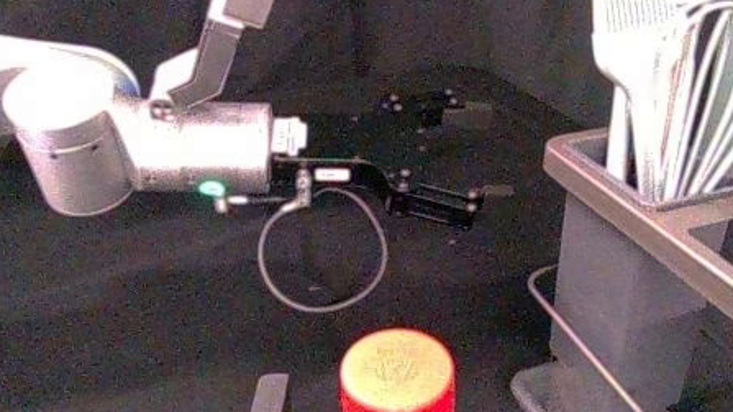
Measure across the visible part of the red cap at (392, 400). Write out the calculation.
Actual span ≈ 2.7 cm
Edges: (341, 400), (453, 400)
Span in pixels = 453 − 341 = 112 px
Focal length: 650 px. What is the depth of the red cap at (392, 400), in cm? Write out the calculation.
Distance = focal length × actual span / span in pixels = 650 × 2.7 / 112 = 15.7 cm
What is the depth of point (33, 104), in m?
0.36
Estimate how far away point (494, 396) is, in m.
0.37
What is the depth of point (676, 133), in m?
0.26
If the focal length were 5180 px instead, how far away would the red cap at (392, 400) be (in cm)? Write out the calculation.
Distance = focal length × actual span / span in pixels = 5180 × 2.7 / 112 = 124.9 cm
